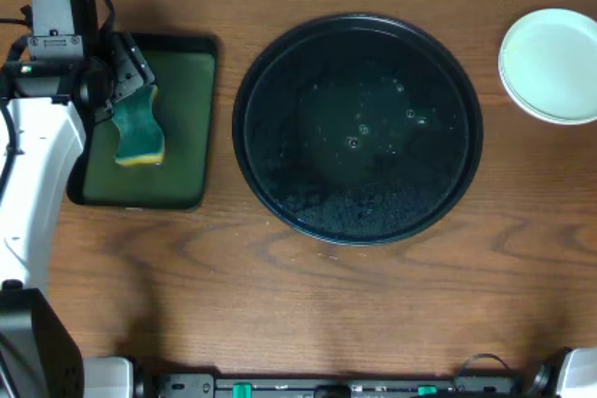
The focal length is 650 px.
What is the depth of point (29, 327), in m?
0.405
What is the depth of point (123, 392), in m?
0.659
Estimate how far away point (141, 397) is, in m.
0.695
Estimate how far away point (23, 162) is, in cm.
49.3
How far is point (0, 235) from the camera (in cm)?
44.9
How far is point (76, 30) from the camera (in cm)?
61.9
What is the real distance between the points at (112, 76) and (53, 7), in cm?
12.4
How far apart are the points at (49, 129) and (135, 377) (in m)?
0.314
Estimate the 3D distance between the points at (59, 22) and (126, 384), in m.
0.366
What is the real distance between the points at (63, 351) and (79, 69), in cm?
23.9
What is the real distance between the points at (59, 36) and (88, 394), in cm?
32.2
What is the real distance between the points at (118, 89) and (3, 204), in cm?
29.1
